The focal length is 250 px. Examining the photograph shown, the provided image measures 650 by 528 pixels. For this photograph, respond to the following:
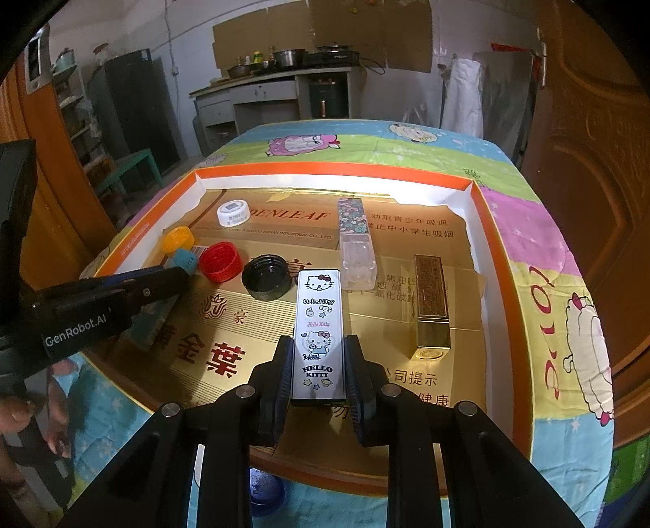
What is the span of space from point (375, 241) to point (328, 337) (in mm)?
90

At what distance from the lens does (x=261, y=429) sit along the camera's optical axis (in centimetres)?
6.2

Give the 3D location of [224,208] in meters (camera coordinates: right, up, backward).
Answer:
(-0.086, 0.062, -0.209)

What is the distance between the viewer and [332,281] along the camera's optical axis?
0.144 metres

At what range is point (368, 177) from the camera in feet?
0.702

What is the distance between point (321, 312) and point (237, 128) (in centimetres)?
188.0

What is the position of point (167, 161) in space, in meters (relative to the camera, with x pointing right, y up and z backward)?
(-1.662, 1.272, -2.154)

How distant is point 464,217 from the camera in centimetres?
19.0

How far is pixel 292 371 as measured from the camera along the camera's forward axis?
0.110 meters

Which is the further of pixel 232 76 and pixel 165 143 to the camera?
pixel 165 143

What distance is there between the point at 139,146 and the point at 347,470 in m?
2.853

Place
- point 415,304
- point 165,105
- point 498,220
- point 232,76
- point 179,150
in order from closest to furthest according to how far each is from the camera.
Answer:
1. point 415,304
2. point 498,220
3. point 232,76
4. point 165,105
5. point 179,150

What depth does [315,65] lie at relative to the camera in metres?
1.089

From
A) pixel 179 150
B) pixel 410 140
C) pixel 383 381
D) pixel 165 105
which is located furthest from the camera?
pixel 179 150

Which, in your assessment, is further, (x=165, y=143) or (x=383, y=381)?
(x=165, y=143)

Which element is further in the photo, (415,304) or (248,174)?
(248,174)

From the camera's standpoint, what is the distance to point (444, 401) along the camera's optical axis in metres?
0.106

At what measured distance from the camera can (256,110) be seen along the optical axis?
1.585 m

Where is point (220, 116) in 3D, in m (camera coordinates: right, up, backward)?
(-0.733, 1.190, -1.462)

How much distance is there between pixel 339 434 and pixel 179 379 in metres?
0.097

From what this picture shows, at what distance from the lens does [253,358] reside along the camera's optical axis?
0.132 meters

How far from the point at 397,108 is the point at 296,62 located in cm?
81.3

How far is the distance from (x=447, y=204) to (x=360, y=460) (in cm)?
21.2
